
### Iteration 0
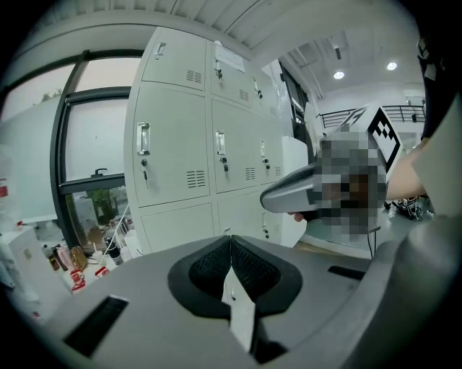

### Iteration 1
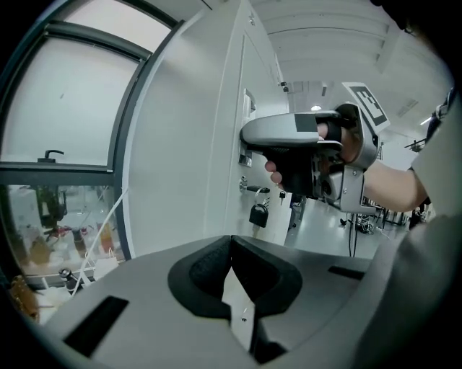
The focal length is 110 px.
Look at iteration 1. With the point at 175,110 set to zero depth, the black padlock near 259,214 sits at 73 mm.
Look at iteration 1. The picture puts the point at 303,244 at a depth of 1289 mm.

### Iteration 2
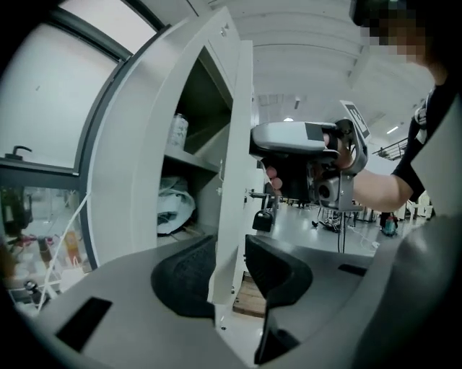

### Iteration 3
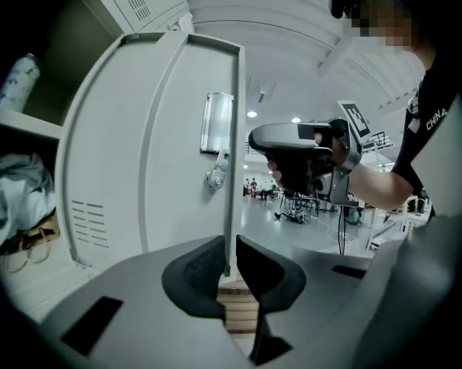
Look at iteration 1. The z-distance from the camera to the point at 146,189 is 60 mm.
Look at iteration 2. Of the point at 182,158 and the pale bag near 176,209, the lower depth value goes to the point at 182,158.
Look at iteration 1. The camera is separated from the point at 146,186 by 60 mm.
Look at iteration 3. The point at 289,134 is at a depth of 106 mm.
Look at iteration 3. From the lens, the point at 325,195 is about 116 mm away.
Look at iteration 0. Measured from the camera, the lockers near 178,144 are 351 mm away.
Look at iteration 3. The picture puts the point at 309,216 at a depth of 2554 mm.
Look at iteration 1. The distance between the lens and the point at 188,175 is 84 mm.
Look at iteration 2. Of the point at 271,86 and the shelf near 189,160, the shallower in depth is the shelf near 189,160.
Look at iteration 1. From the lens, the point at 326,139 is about 84 mm away.
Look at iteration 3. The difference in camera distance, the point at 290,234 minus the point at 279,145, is 1589 mm.
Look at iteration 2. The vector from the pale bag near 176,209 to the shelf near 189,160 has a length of 135 mm.
